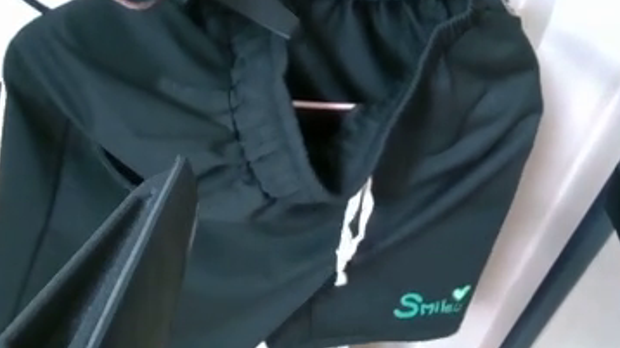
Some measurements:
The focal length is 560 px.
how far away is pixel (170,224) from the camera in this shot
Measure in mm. 132
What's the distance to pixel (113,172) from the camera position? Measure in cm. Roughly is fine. 39
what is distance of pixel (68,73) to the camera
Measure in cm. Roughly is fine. 33
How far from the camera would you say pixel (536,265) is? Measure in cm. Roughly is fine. 88
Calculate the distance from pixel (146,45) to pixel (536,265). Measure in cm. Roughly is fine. 74
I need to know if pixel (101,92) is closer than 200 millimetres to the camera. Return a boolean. false
